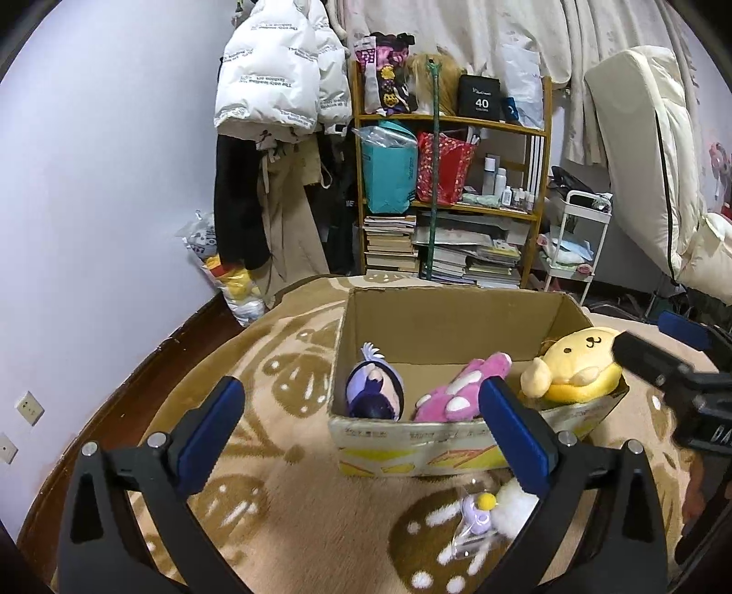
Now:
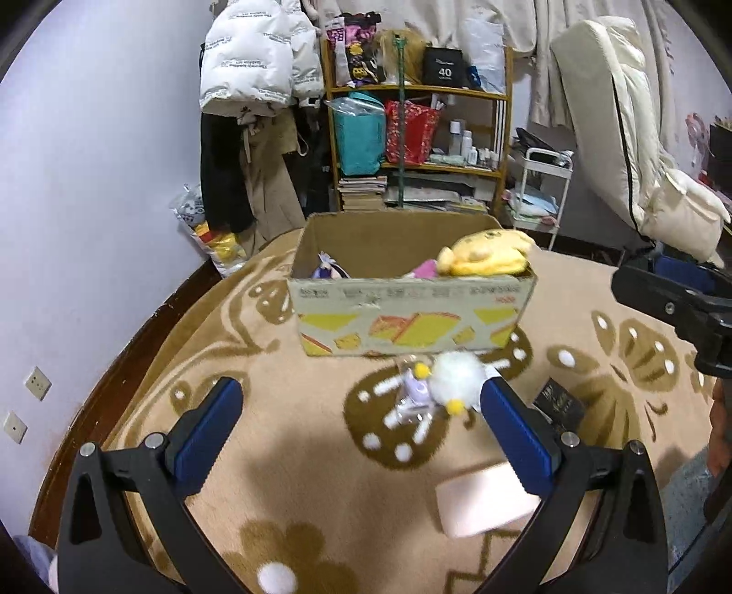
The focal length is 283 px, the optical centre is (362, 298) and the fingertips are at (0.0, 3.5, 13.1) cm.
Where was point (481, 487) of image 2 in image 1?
out of view
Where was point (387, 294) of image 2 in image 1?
[467, 434]
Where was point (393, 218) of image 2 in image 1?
[452, 298]
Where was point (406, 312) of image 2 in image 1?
[482, 445]
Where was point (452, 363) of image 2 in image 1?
[524, 500]
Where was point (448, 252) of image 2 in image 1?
[544, 370]
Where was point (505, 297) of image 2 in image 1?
[592, 415]
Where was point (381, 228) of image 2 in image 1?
[437, 309]
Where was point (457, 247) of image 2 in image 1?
[554, 360]
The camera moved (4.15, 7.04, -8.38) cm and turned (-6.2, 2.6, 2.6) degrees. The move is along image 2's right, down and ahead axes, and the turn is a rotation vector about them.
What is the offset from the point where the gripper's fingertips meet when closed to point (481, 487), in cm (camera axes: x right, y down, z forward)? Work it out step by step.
Match in image 1: out of view, so can't triangulate
Depth ≈ 16.4 cm
Right of the camera ≈ 9.0 cm
Down from the camera ≈ 14.3 cm
From the fingertips = (right, down, depth) - fingertips = (9.0, 14.3, 16.4) - (0.0, 3.5, 13.1) = (9.0, 10.8, 3.3) cm
Would the fingertips close on that exact spot? no
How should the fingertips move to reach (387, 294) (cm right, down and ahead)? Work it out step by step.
Match in image 1: (467, 434)
Lens distortion: too large to triangulate
Depth ≈ 25.2 cm
Right of the camera = (x - centre x) × depth / focal length = (387 - 362) × 25.2 / 283 = 2.2 cm
Down from the camera = (y - centre y) × depth / focal length = (294 - 298) × 25.2 / 283 = -0.4 cm
From the fingertips = (right, down, depth) - fingertips = (2.2, -0.4, 25.2) - (0.0, 3.5, 13.1) = (2.2, -3.9, 12.1) cm
Would the fingertips close on that exact spot? no
